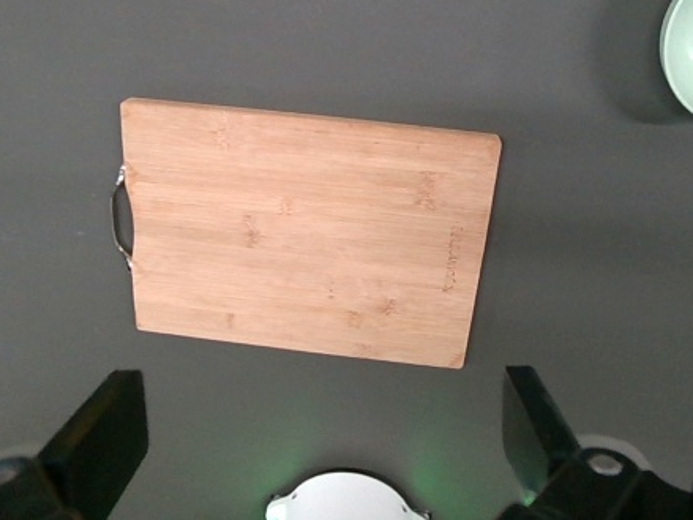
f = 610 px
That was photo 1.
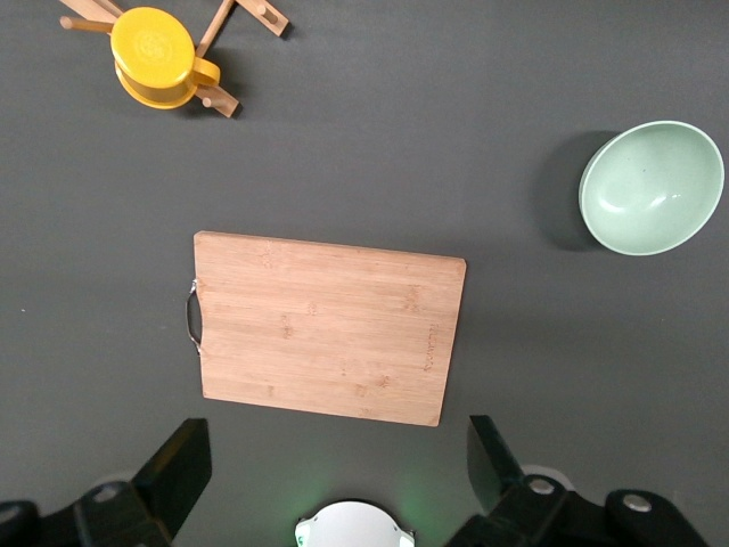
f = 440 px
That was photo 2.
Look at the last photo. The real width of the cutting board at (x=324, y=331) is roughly 328 mm.
